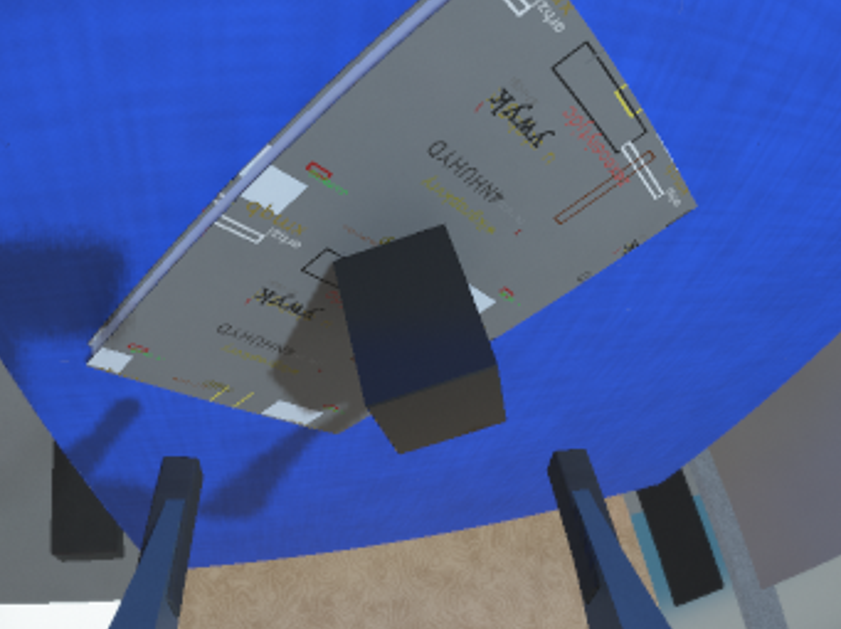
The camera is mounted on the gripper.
Q1. How far am I from the surface at x=161, y=245, measured at the fingertips?
A1. 3.8 inches.

Q2. How far left or right of the fingertips is the block @ x=420, y=341?
A2. 0.5 inches right.

Q3. Relative to where the hand is now, is the surface at x=326, y=437 left or right?
A3. Left.

Q4. lateral delta fingertips to the book @ x=393, y=161
A4. 0.2 inches right.

Q5. Please estimate how far the book @ x=393, y=161 lies ahead of the gripper tips along its pointing axis.
A5. 2.2 inches.

